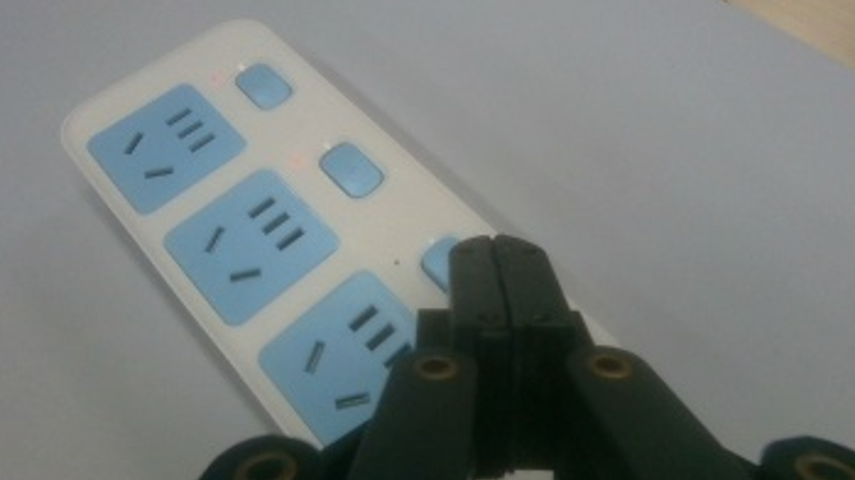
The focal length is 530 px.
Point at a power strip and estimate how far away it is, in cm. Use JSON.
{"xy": [148, 246], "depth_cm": 13.7}
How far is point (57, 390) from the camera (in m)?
0.15
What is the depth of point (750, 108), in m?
0.20
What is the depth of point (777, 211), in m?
0.18
